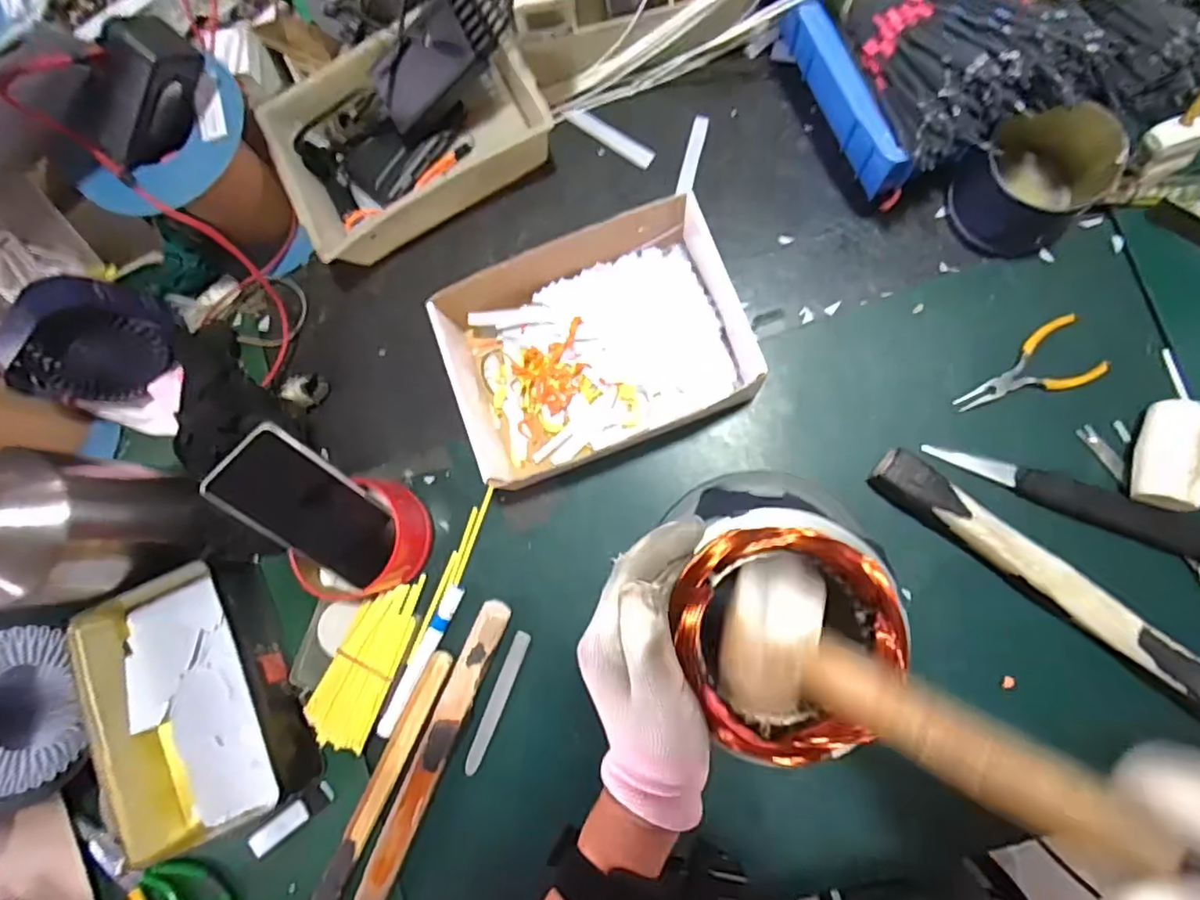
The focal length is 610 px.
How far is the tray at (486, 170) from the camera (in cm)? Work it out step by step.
Edge pixels: (289, 201), (525, 63)
Actual size ≈ 26.2 cm
Size in the image = √((525 − 289)² + (201 − 63)²) = 273 px
Depth = focal length × actual size / size in the image = 610 × 26.2 / 273 = 58.5 cm
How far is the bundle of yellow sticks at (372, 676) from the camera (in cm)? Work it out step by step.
Edge pixels: (420, 577), (341, 750)
Actual size ≈ 16.9 cm
Size in the image = √((420 − 341)² + (750 − 577)²) = 190 px
Depth = focal length × actual size / size in the image = 610 × 16.9 / 190 = 54.3 cm
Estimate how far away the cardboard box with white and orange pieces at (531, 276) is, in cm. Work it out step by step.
Edge pixels: (455, 400), (737, 290)
Actual size ≈ 26.6 cm
Size in the image = √((737 − 455)² + (400 − 290)²) = 303 px
Depth = focal length × actual size / size in the image = 610 × 26.6 / 303 = 53.6 cm
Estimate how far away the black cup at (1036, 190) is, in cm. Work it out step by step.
Edge pixels: (960, 239), (1110, 110)
Actual size ≈ 16.2 cm
Size in the image = √((1110 − 960)² + (239 − 110)²) = 198 px
Depth = focal length × actual size / size in the image = 610 × 16.2 / 198 = 49.9 cm
